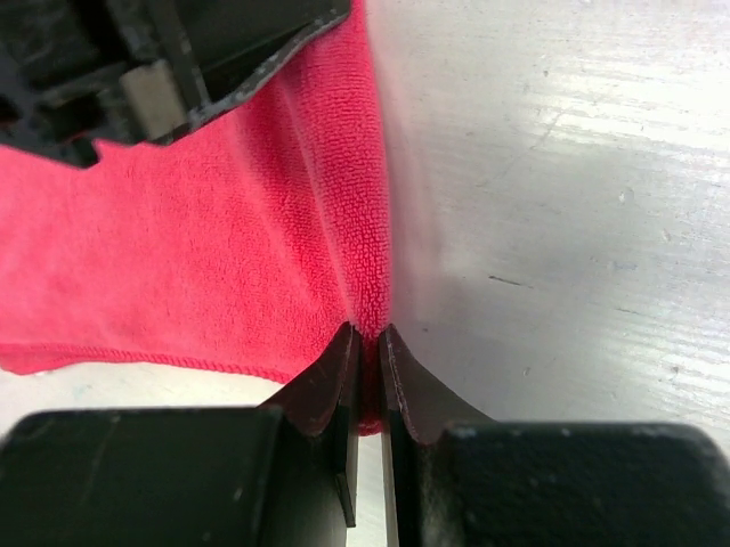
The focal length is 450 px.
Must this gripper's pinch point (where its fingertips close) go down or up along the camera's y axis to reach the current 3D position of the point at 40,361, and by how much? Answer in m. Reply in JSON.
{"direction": "down", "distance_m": 0.026}

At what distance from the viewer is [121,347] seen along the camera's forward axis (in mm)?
205

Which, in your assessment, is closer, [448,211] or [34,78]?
[34,78]

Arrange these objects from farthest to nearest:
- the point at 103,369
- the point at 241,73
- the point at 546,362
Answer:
the point at 103,369 → the point at 546,362 → the point at 241,73

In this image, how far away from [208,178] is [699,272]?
0.16m

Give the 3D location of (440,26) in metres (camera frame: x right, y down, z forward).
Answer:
(0.020, -0.075, 0.132)

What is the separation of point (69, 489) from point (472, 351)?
0.13 m

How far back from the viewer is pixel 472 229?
14.0 cm

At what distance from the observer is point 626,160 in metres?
0.12

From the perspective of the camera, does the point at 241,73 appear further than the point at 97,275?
No

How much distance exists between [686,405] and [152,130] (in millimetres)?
145

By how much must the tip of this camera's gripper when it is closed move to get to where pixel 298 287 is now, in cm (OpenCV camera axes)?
(-2.6, -1.5, 1.2)

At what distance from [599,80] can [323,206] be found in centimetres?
8.5

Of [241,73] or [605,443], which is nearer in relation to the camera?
[605,443]

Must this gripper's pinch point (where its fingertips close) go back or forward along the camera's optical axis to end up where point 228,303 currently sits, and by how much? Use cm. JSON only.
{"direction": "forward", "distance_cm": 2.8}

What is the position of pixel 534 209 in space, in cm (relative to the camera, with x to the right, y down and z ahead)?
(4.7, -2.1, 13.1)

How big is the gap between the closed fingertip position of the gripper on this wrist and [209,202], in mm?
81

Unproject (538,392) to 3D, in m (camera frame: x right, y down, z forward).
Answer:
(0.052, 0.035, 0.141)

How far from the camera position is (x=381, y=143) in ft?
0.46

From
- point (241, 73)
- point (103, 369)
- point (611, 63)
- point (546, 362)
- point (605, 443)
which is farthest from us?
point (103, 369)

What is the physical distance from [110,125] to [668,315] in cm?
13.6

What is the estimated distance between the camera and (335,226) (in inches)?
5.56

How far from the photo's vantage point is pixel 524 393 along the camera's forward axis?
0.469 ft

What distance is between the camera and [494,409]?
0.15 m

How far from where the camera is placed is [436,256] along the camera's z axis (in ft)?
0.48

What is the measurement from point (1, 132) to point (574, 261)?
0.14 m

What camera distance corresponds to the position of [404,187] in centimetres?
14.6
